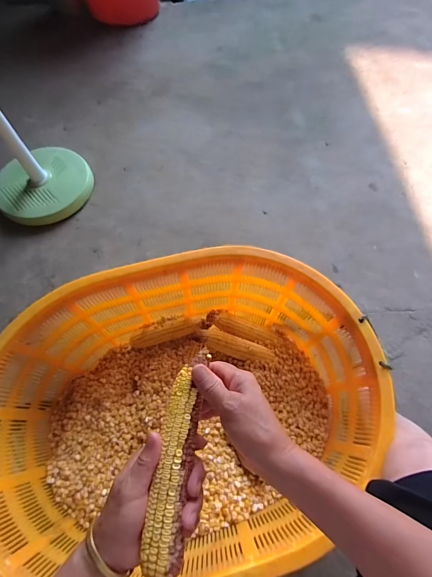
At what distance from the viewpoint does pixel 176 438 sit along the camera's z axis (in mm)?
302

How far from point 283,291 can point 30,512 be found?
0.56 meters

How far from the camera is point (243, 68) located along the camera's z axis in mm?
1388

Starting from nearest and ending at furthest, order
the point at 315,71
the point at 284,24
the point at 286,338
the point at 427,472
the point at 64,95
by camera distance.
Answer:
the point at 427,472 → the point at 286,338 → the point at 64,95 → the point at 315,71 → the point at 284,24

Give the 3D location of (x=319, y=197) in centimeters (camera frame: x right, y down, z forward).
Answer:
(34.3, -30.1, 102.2)

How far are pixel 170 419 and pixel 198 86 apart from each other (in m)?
1.43

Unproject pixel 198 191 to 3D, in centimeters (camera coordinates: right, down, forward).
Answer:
(-5.9, -33.0, 105.3)

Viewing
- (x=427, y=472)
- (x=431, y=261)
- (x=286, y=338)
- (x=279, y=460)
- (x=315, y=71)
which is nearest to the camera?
(x=279, y=460)

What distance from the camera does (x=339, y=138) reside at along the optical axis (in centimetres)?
116.6

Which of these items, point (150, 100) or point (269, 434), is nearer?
point (269, 434)

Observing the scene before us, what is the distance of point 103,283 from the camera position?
21.87 inches

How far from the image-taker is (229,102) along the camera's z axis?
4.126 ft

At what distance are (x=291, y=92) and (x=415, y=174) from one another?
1.978ft

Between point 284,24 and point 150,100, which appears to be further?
point 284,24

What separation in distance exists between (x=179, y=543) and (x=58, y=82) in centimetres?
157.8

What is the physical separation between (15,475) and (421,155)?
150.9 cm

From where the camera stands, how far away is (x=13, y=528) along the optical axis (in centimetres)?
44.5

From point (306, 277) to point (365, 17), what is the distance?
180.5 centimetres

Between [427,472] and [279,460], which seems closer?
[279,460]

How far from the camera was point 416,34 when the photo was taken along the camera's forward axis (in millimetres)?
1509

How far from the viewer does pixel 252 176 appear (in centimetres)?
108.9

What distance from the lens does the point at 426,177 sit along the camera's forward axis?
3.651ft

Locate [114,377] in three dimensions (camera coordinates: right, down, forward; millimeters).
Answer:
(-227, 198, 688)
